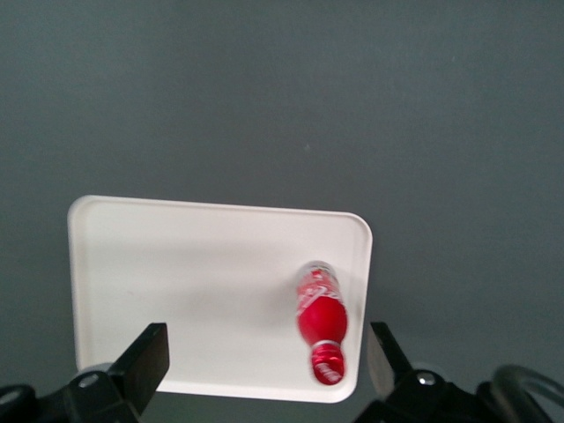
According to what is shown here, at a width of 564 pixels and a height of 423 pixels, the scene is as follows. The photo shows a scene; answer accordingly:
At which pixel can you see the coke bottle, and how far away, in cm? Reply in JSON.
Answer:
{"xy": [322, 318], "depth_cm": 29.6}

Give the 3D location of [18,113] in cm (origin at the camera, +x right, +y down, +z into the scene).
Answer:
(-30.7, -11.3, 38.5)

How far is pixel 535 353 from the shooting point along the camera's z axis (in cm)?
42.4

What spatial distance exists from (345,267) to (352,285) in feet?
0.082

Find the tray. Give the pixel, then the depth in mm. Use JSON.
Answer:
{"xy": [194, 282], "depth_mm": 422}

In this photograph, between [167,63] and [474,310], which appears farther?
[474,310]

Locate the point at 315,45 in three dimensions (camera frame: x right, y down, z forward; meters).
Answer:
(0.032, -0.179, 0.362)

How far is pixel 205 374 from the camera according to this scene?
44.6 cm

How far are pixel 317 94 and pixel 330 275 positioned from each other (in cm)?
20.3

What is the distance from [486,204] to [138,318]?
449 mm

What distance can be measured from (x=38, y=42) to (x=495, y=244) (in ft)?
1.862

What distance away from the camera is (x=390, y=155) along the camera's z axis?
15.10 inches

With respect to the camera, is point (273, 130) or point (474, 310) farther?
point (474, 310)

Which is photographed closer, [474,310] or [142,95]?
[142,95]

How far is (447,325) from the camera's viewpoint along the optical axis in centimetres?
42.1

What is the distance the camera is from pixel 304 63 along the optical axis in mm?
366

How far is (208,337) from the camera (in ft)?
1.429

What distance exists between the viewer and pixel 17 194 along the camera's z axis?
406 mm

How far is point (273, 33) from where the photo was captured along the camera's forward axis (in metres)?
0.361
